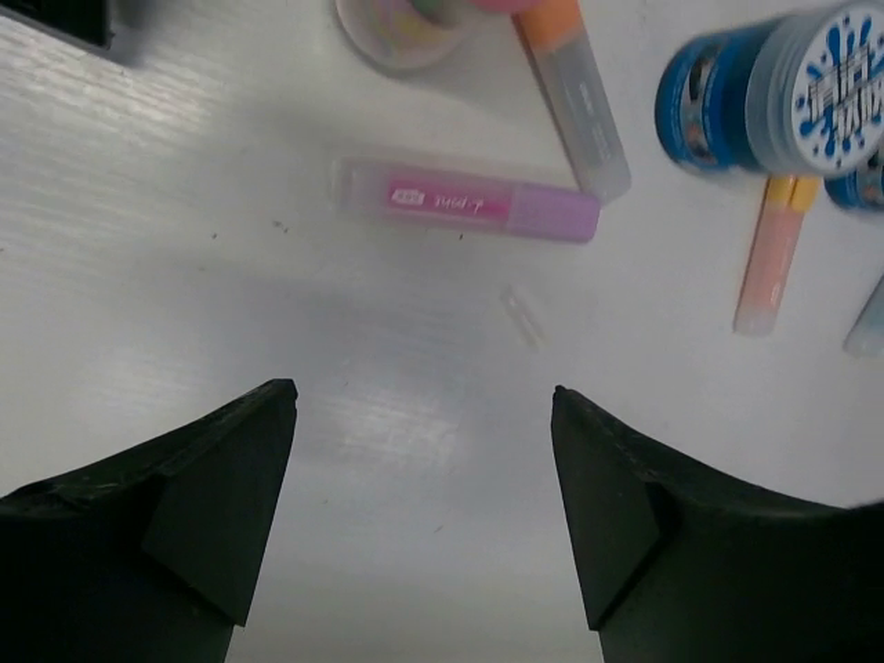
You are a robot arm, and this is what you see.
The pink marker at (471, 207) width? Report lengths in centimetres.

Approx. 2.2 cm.

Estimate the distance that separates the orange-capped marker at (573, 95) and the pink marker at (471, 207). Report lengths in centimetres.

Approx. 6.5 cm.

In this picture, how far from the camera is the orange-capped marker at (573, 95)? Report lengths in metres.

Approx. 0.227 m.

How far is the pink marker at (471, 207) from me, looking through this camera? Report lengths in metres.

Approx. 0.223 m.

